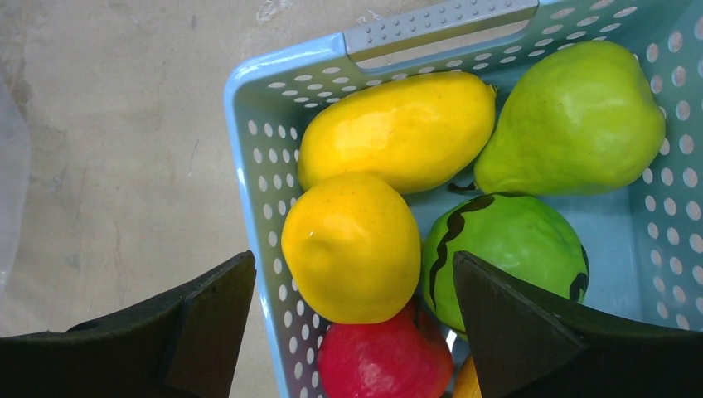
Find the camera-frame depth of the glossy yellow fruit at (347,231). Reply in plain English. The depth of the glossy yellow fruit at (347,231) is 15.9 centimetres.
